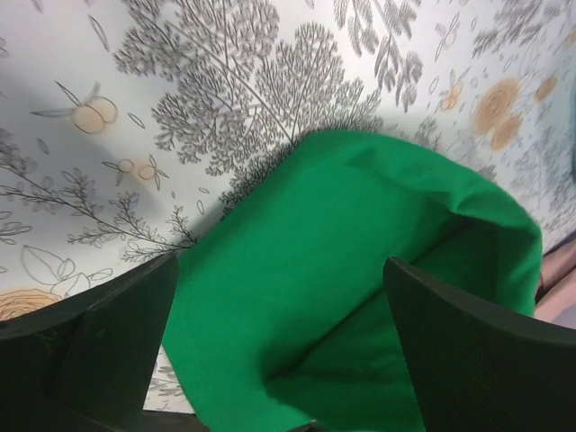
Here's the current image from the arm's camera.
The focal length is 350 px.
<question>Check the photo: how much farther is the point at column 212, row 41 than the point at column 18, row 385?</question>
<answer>Roughly 0.064m</answer>
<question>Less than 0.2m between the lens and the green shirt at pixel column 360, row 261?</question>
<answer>No</answer>
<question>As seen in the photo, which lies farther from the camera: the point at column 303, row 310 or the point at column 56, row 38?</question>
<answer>The point at column 303, row 310</answer>
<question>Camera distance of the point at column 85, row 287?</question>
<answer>Roughly 0.167m</answer>
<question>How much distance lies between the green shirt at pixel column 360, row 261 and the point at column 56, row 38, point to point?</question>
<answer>Roughly 0.216m</answer>
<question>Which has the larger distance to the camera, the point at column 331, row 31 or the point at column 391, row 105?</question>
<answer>The point at column 391, row 105</answer>
